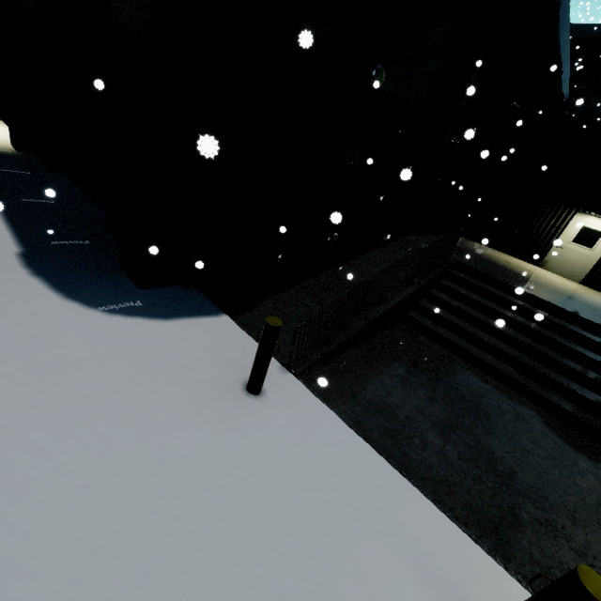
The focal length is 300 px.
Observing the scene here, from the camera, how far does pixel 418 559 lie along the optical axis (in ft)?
9.52

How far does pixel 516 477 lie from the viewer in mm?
4266

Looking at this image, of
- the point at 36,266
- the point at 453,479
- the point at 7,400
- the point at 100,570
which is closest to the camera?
the point at 100,570

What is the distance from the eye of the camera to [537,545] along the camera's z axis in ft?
11.4

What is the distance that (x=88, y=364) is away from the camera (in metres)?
3.73

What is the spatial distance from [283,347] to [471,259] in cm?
770

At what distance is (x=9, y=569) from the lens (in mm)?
2084

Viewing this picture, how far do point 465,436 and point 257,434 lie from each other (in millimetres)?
3320

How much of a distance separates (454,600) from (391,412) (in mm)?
2182

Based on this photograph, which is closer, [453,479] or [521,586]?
[521,586]

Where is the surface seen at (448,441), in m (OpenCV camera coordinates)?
(2.21, 2.11, 4.48)

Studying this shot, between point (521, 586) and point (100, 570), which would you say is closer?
point (100, 570)

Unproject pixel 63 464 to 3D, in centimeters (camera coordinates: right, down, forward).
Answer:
(-215, 149, 272)

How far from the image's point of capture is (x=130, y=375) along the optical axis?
3781 millimetres

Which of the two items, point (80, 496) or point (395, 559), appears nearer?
point (80, 496)

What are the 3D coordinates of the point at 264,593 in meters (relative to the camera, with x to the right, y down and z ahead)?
(-0.29, 2.31, 2.37)

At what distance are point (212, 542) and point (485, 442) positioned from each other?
4.22 meters

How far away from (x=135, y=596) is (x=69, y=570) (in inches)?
20.5

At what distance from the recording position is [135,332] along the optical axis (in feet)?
14.6

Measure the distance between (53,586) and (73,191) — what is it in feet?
32.1

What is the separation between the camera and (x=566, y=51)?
14.4 meters

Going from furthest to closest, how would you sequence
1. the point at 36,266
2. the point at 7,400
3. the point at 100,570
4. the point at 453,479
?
the point at 36,266, the point at 453,479, the point at 7,400, the point at 100,570

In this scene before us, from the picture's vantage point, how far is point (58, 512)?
95.7 inches
